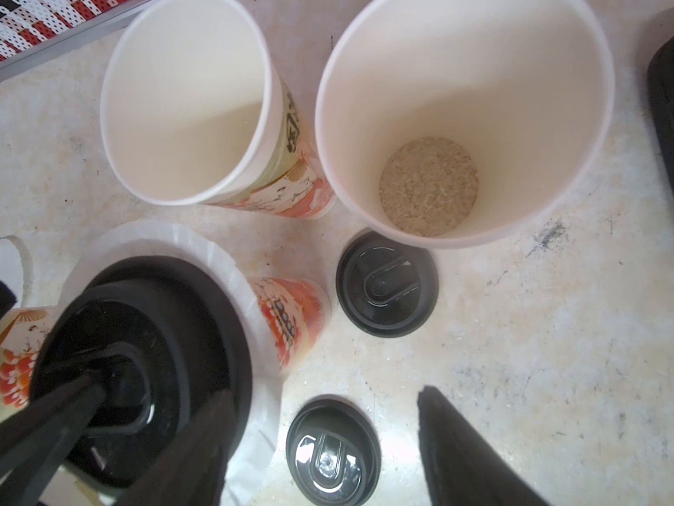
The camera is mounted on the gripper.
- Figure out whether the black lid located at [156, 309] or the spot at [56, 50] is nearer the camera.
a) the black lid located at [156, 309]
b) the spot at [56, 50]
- a
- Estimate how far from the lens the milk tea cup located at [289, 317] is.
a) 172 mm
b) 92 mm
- a
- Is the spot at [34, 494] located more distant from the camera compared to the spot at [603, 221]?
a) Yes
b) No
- b
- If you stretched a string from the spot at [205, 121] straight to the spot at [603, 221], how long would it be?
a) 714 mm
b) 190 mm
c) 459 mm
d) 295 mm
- d
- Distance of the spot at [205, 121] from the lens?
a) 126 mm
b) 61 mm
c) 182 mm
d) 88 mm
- c
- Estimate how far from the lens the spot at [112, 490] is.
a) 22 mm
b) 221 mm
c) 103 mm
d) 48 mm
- c
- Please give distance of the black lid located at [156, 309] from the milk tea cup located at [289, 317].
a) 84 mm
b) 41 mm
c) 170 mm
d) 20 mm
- a
